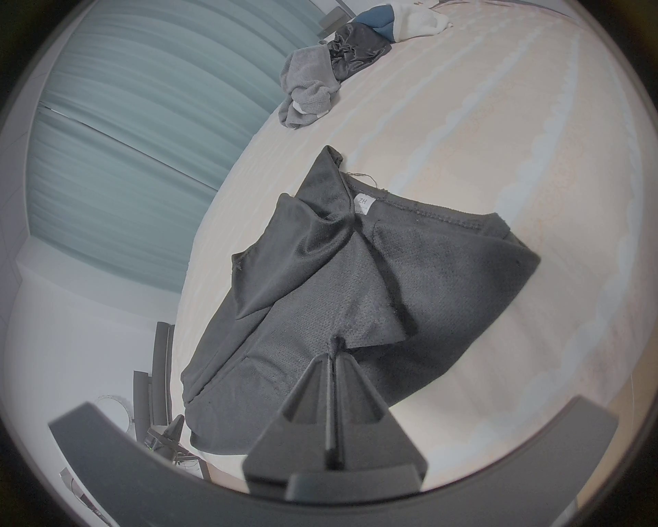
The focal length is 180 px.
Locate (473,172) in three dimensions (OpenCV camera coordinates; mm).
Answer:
(93, -59, 87)

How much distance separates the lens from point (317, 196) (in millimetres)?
172

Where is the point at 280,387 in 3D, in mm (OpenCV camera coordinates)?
(-41, 104, 128)

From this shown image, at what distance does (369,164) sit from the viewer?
15.3 centimetres

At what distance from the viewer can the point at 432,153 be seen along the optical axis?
0.363ft

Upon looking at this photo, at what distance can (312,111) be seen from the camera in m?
0.265

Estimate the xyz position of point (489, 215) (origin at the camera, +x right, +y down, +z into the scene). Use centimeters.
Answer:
(8.9, -2.7, 7.5)

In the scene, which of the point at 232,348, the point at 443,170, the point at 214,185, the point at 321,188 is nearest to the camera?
the point at 443,170

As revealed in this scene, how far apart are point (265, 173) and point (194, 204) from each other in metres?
1.487

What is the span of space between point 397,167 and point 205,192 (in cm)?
172.2

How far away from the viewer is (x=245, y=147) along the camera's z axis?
1.184 meters

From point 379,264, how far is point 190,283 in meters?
0.837

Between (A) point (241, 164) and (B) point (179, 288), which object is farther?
(B) point (179, 288)

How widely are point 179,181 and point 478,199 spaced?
1830 millimetres

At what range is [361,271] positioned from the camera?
104 mm

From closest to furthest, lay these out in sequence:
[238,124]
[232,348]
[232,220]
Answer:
[232,348] → [232,220] → [238,124]

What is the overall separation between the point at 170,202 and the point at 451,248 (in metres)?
1.938

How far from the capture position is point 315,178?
0.595ft

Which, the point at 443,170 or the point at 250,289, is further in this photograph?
the point at 250,289

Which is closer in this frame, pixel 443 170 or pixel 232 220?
pixel 443 170

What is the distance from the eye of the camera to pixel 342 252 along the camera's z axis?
12.3cm

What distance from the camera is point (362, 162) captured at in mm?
160

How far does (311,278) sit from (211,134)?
1.584 m
